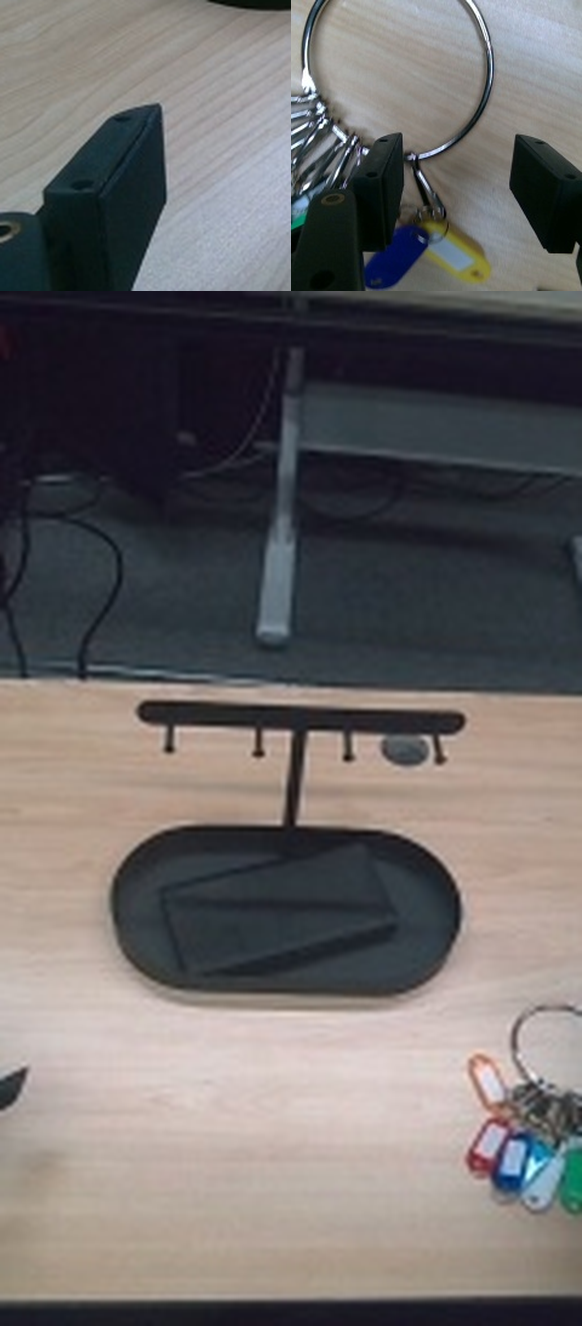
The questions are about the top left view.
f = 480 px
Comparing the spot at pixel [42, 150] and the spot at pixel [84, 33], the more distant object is the spot at pixel [84, 33].
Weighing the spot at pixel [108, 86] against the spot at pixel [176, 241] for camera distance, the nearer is the spot at pixel [176, 241].
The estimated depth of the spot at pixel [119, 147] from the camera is 8 cm.
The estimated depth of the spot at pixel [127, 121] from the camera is 10 cm.
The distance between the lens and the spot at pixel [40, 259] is 7 cm.
